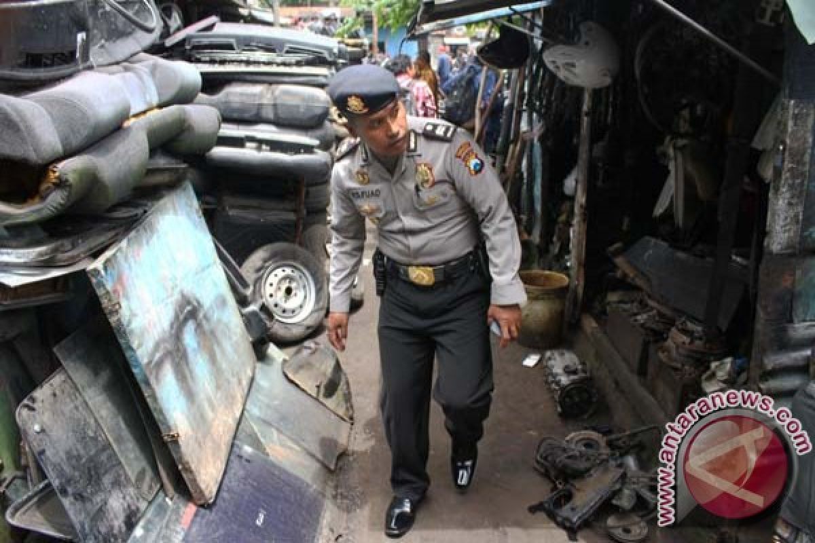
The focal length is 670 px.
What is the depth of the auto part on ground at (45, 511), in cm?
241.0
